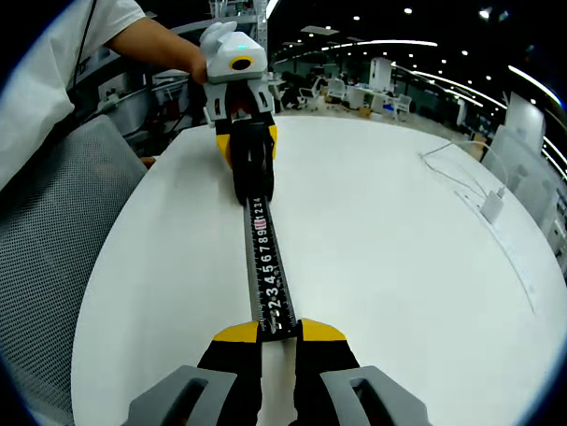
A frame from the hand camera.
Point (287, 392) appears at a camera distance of 8.2 cm.
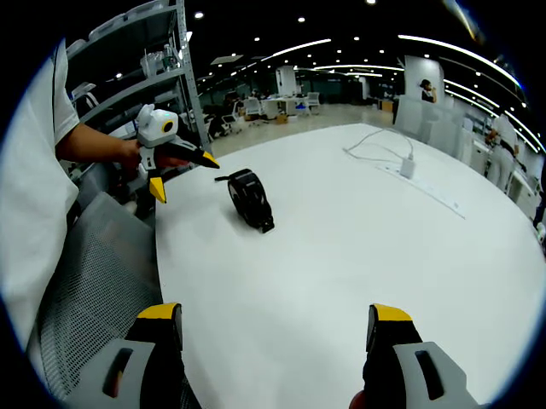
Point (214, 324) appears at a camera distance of 18.2 cm.
